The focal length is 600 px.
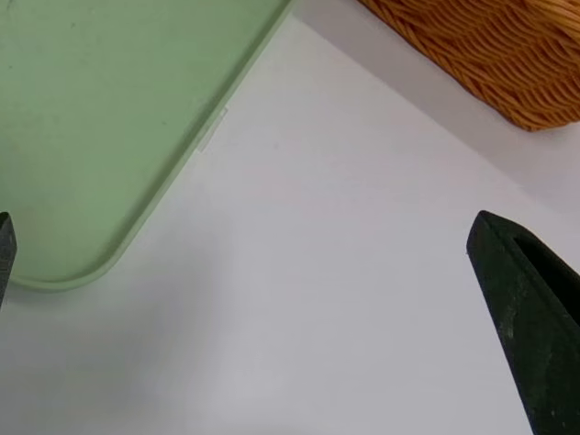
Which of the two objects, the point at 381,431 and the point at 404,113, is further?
the point at 404,113

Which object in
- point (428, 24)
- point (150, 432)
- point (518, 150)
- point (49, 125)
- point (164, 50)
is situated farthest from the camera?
point (518, 150)

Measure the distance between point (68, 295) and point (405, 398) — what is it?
0.161m

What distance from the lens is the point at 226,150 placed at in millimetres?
291

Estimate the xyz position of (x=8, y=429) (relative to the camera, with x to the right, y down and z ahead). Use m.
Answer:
(-0.101, 0.077, 0.197)

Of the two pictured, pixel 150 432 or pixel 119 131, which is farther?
pixel 119 131

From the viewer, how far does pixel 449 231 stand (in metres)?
0.339

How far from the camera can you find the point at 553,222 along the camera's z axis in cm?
38.3

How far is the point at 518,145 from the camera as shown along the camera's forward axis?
1.301 feet

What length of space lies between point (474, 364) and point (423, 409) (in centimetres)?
4.2

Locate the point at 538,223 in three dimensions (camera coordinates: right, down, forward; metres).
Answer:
(0.142, 0.004, 0.376)

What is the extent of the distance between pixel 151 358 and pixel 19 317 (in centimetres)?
5.5

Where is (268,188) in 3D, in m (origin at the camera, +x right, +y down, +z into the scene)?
(-0.011, -0.014, 0.294)

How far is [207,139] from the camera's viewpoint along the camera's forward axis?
28.9cm

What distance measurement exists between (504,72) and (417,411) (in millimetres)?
201

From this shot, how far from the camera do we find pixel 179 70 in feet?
0.968

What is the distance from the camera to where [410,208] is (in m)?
0.332

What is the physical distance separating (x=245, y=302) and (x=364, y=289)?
6.5 cm

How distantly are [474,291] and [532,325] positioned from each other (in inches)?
9.30

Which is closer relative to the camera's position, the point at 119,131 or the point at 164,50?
the point at 119,131

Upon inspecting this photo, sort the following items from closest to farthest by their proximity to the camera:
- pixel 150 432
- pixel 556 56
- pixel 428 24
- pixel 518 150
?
pixel 150 432, pixel 556 56, pixel 428 24, pixel 518 150

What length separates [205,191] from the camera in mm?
276

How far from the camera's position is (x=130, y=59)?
0.284 metres
